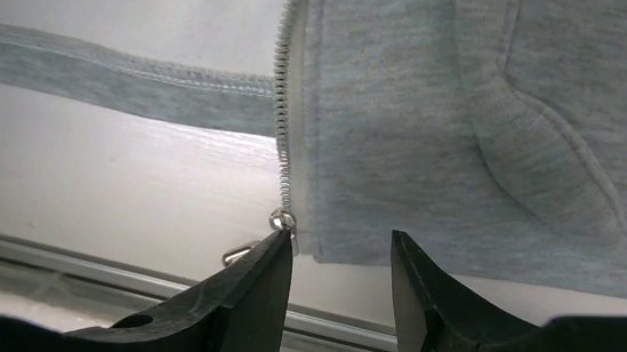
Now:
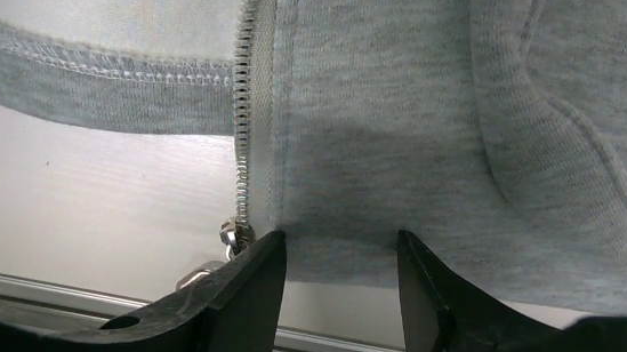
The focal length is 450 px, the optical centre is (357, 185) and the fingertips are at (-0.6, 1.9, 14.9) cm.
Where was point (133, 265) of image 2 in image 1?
[183, 248]
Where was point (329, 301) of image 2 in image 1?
[358, 280]
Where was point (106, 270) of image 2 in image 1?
[160, 252]
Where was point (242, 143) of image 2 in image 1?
[282, 143]
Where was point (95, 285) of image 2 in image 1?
[151, 265]
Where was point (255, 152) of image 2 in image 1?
[293, 150]
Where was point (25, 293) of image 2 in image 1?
[89, 273]
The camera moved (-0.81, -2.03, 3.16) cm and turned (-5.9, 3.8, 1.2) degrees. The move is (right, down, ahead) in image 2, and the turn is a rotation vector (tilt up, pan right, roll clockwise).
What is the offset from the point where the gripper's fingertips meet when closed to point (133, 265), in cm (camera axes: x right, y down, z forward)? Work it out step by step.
Match in image 1: (183, 248)
Lens distortion: small
With the camera's turn undone = (183, 248) rotated by (5.9, -3.8, -1.2) degrees = (151, 206)
Parallax in y = 206 - 265 = -59 px
Pixels from centre = 206 - 185 = 21 px
Depth = (focal length · move down - pixels from centre · move ahead) / parallax = (450 · (-2.03) - 21 · 3.16) / (-59) = (-913.5 - 66.36) / (-59) = -979.86 / (-59) = 16.6 cm
Right of the camera = (x - centre x) · depth / focal length = (133 - 357) · 16.6 / 450 = -8.3 cm
Down from the camera = (y - centre y) · depth / focal length = (265 - 185) · 16.6 / 450 = 3.0 cm
From the fingertips = (right, down, depth) - fingertips = (-8.3, 3.0, 16.6) - (-0.6, 1.9, 14.9) = (-7.7, 1.1, 1.7) cm
Would the fingertips close on that exact spot? no
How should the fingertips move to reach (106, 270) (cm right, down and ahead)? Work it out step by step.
Match in image 1: (160, 252)
Lens distortion: small
With the camera's turn undone = (160, 252) rotated by (5.9, -3.8, -1.2) degrees = (127, 211)
Parallax in y = 211 - 270 = -59 px
Pixels from centre = 211 - 185 = 26 px
Depth = (focal length · move down - pixels from centre · move ahead) / parallax = (450 · (-2.03) - 26 · 3.16) / (-59) = (-913.5 - 82.16) / (-59) = -995.66 / (-59) = 16.9 cm
Right of the camera = (x - centre x) · depth / focal length = (106 - 357) · 16.9 / 450 = -9.4 cm
Down from the camera = (y - centre y) · depth / focal length = (270 - 185) · 16.9 / 450 = 3.2 cm
From the fingertips = (right, down, depth) - fingertips = (-9.4, 3.2, 16.9) - (-0.6, 1.9, 14.9) = (-8.8, 1.3, 2.0) cm
Would the fingertips close on that exact spot? no
